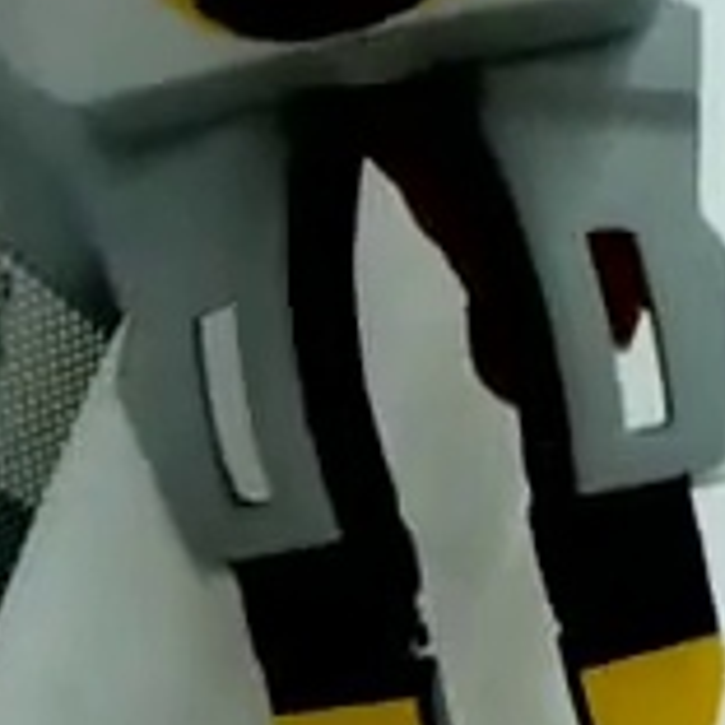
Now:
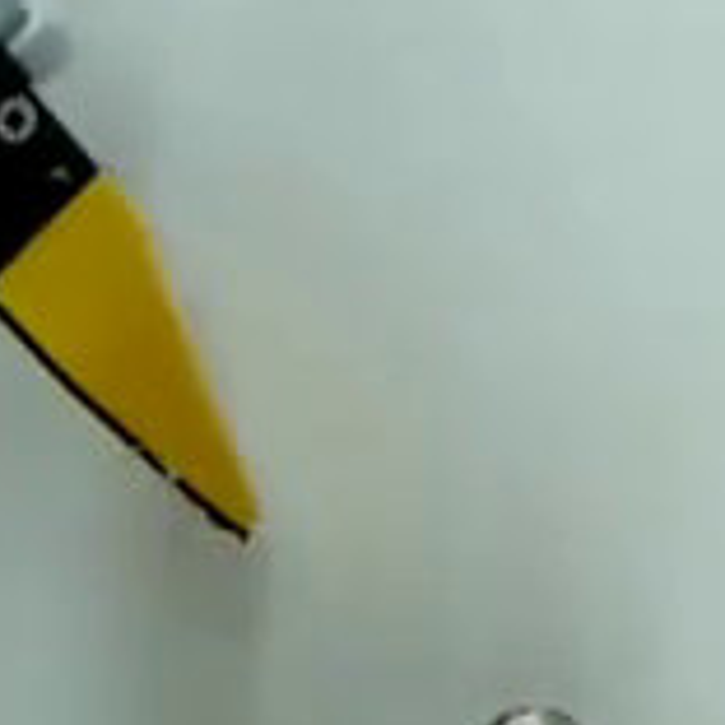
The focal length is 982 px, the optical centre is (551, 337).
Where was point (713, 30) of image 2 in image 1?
out of view
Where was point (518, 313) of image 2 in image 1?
out of view
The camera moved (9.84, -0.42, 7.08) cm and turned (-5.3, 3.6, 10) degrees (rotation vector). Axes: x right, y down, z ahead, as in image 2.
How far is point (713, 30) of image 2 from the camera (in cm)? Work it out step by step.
Same point in image 1: out of view, so can't triangulate
Estimated depth ≈ 19.3 cm
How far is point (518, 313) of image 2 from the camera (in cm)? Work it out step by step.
Same point in image 1: out of view, so can't triangulate
Estimated depth ≈ 17.1 cm
